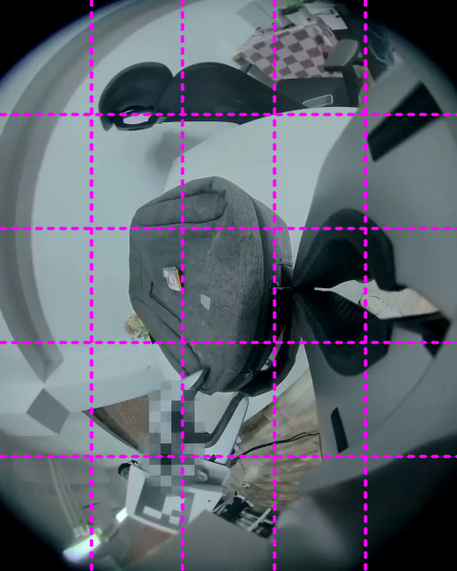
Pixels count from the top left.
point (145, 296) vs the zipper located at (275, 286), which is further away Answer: point (145, 296)
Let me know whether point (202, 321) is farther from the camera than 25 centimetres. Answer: no
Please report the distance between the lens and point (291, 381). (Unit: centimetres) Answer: 14 centimetres
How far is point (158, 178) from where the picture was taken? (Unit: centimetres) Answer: 51 centimetres
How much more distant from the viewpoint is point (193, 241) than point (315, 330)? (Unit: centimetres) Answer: 11 centimetres
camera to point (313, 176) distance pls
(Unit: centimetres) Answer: 10 centimetres
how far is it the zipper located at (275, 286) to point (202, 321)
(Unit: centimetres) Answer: 11 centimetres
